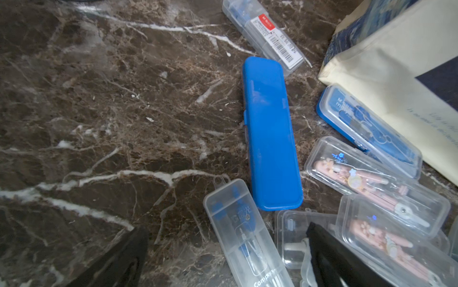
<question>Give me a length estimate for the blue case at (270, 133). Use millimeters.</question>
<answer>158</answer>
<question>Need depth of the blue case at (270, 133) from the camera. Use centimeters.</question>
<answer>16.8</answer>
